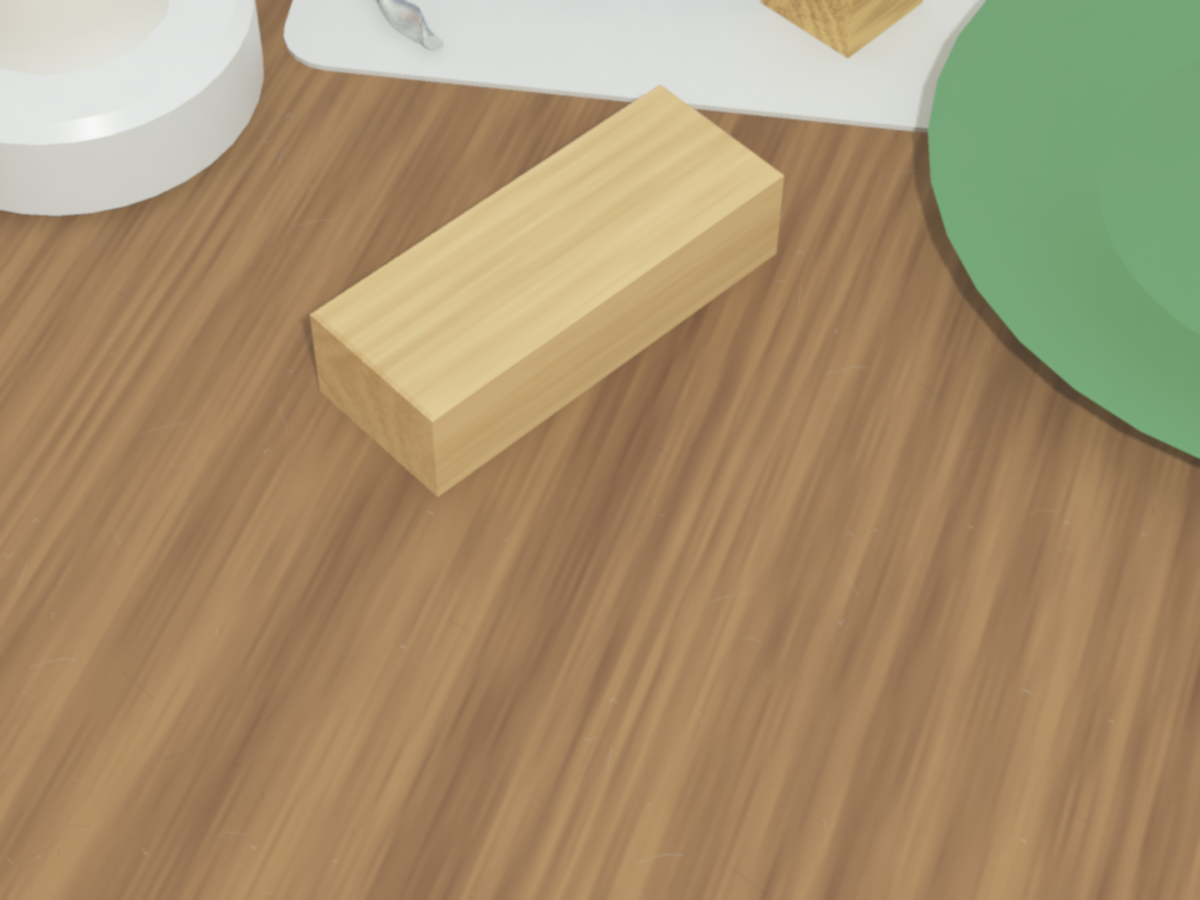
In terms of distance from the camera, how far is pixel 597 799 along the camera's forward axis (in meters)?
0.549

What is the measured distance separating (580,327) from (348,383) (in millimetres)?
60

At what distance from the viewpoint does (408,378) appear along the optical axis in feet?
1.915

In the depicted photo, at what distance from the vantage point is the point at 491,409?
1.946 feet

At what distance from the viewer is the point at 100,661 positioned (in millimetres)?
571

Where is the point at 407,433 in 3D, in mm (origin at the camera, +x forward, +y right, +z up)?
(592, -47, 4)

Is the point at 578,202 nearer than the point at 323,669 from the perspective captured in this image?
No

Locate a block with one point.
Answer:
(546, 287)

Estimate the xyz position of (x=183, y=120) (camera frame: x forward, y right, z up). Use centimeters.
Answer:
(64.7, -11.2, 8.9)

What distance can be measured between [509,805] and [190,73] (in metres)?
0.224

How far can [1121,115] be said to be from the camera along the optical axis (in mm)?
679

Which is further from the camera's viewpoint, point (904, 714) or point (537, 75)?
point (537, 75)

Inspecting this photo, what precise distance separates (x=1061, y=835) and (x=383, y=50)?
1.000 feet

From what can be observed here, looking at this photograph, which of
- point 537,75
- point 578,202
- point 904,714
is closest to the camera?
point 904,714

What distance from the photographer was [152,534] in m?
0.594

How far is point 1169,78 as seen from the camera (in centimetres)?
68.8

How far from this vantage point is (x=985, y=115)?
663mm

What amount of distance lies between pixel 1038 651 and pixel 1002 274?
0.106 metres
